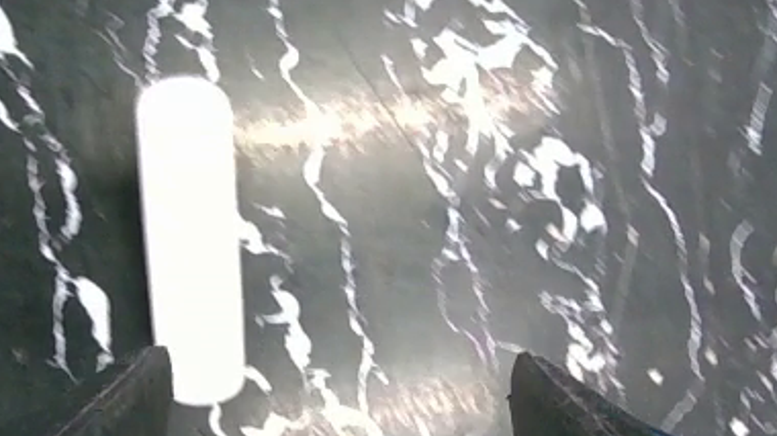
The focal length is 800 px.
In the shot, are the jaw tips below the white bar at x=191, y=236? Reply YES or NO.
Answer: YES.
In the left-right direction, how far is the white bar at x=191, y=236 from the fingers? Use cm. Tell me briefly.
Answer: Measured left/right from the fingertips, the white bar at x=191, y=236 sits 4.7 cm to the left.
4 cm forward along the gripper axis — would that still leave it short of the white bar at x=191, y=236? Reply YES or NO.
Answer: YES
